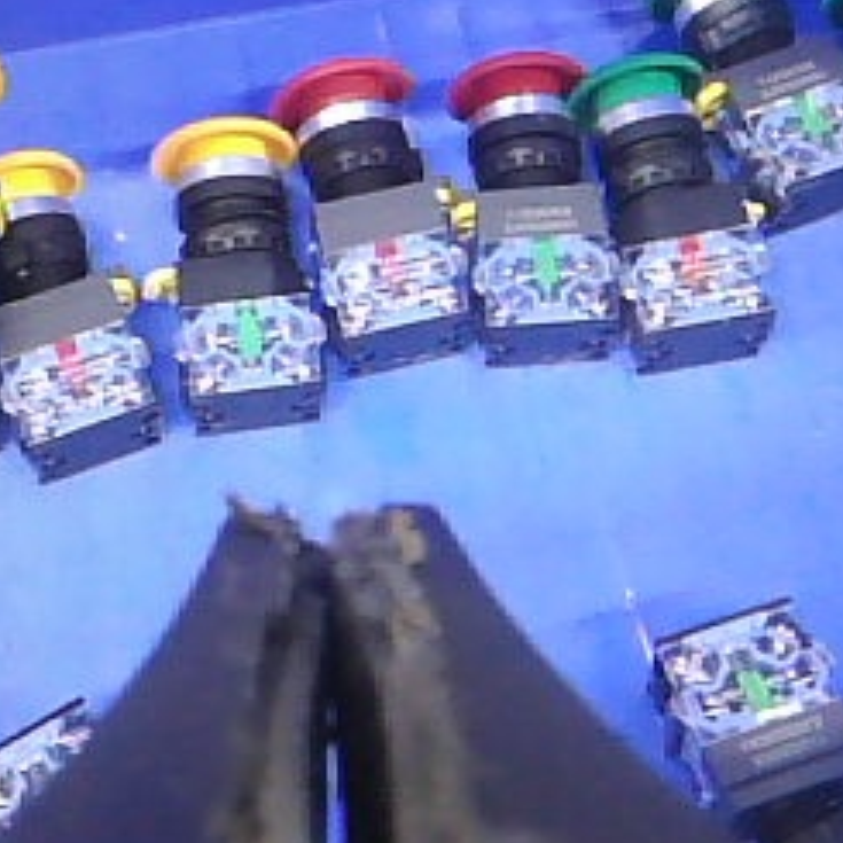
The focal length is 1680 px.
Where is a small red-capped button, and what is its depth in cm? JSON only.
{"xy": [521, 70], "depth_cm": 43.6}
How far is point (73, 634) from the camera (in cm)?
40.0
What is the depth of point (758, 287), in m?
0.412
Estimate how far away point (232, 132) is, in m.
0.429
